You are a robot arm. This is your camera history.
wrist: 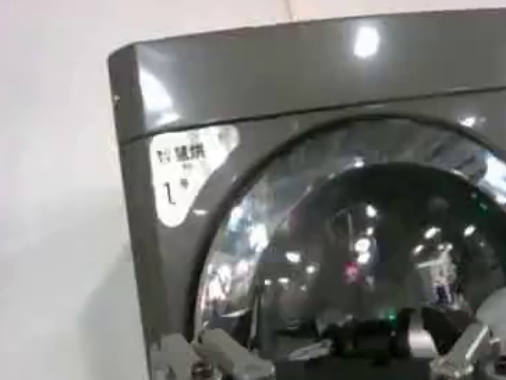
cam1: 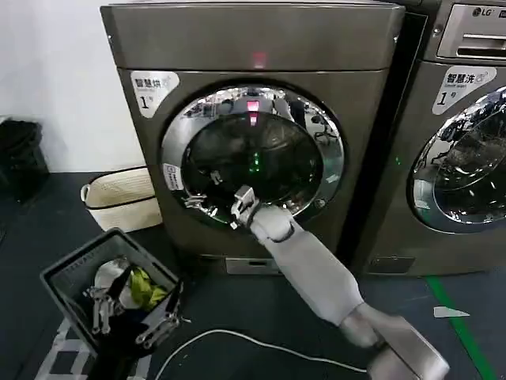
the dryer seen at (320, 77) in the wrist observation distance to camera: 64.6 cm
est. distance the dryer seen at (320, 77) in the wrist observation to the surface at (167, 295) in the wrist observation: 35.9 cm
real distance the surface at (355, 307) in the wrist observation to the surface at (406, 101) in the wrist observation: 30.0 cm
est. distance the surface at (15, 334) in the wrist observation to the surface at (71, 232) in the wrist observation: 29.2 cm
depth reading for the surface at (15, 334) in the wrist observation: 127.1 cm
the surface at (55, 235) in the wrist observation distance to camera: 131.9 cm
